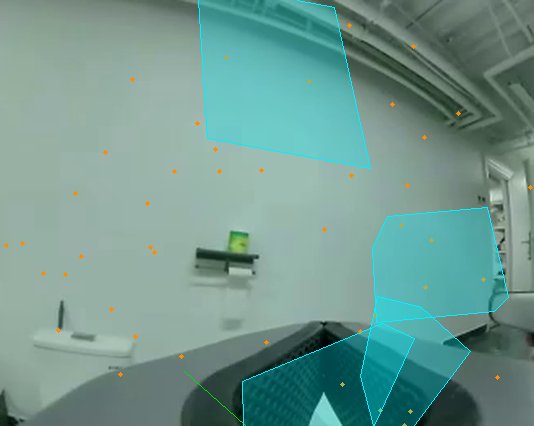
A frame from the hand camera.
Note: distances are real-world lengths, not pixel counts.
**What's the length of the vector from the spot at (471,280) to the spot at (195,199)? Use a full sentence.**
The Euclidean distance from the spot at (471,280) to the spot at (195,199) measures 2.55 metres.

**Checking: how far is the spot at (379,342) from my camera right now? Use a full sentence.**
Along the camera's viewing axis, the spot at (379,342) is 0.08 metres out.

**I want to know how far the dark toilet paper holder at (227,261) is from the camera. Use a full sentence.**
Along the camera's viewing axis, the dark toilet paper holder at (227,261) is 1.17 metres out.

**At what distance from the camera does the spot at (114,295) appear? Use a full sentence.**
In this image, the depth of the spot at (114,295) is roughly 1.06 metres.

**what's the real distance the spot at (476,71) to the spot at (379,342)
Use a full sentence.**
As the crow flies, the spot at (476,71) to the spot at (379,342) is 2.75 metres.

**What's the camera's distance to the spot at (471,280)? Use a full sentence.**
The estimated depth of the spot at (471,280) from the camera is 1.86 metres.

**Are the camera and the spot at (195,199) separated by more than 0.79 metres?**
yep

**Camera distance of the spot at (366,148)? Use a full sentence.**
The range from the camera to the spot at (366,148) is 1.60 metres.

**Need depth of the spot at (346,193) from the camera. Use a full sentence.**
The spot at (346,193) has a depth from the camera of 1.50 metres.

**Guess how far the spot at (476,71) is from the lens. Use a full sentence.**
The camera is separated from the spot at (476,71) by 1.55 metres.

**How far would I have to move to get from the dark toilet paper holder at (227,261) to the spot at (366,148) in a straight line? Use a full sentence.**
In the real scene, the dark toilet paper holder at (227,261) and the spot at (366,148) are separated by 1.20 metres, point to point.

